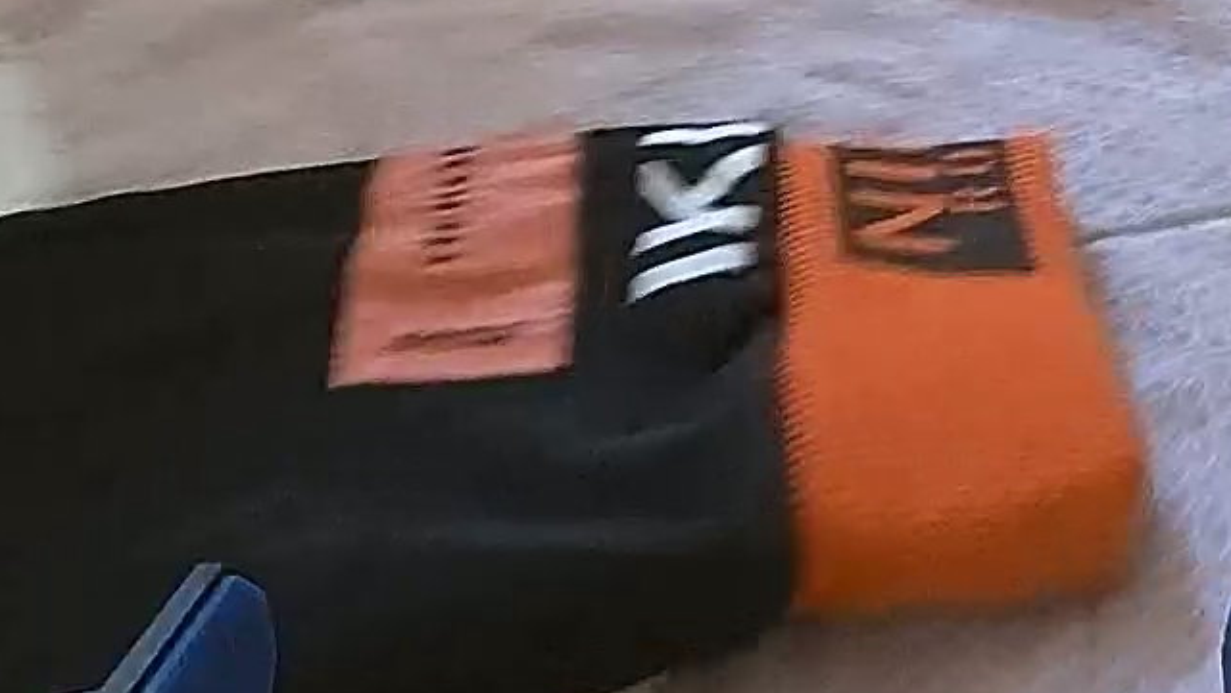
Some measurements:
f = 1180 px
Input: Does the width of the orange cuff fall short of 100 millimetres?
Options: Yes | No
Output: Yes
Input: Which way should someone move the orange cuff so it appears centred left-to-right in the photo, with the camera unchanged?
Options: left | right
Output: left
